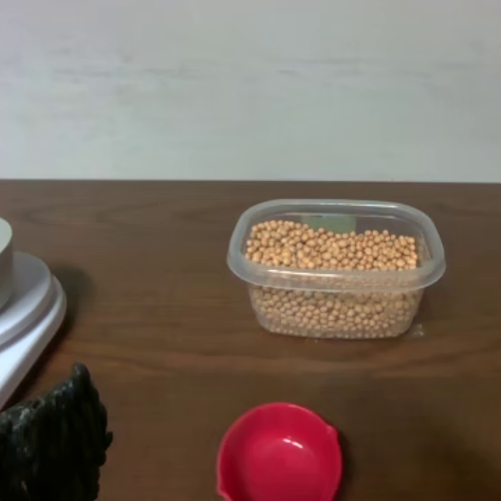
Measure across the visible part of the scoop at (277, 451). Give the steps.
True span ≈ 6.4 cm
Opposite edges: (220, 451), (340, 451)
Apparent span = 340 - 220 = 120 px
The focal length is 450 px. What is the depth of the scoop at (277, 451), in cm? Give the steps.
Distance = focal length × true span / apparent span = 450 × 6.4 / 120 = 24.0 cm
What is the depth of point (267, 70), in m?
0.552
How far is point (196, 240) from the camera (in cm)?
48.4
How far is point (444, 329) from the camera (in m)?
0.369
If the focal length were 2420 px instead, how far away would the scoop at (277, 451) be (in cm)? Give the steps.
Distance = focal length × true span / apparent span = 2420 × 6.4 / 120 = 129.1 cm
